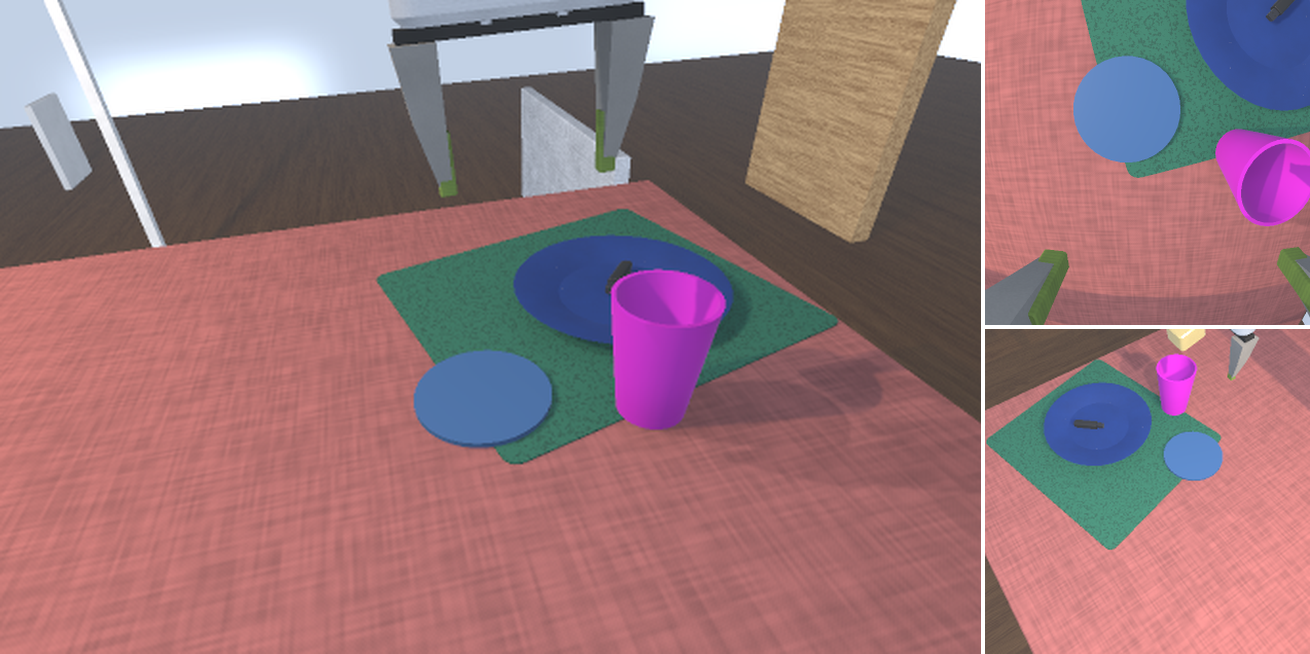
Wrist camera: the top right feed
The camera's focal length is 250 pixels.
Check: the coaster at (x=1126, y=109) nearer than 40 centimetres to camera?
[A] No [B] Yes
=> B
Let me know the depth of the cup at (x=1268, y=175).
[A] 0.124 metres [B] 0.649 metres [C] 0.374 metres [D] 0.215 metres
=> D
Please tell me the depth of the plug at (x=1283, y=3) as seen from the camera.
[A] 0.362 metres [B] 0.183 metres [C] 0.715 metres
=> B
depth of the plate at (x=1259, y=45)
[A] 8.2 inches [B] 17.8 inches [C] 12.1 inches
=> A
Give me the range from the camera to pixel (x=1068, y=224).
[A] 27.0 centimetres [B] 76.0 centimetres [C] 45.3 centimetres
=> A
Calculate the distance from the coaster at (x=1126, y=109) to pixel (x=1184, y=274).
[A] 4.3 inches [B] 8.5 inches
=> B
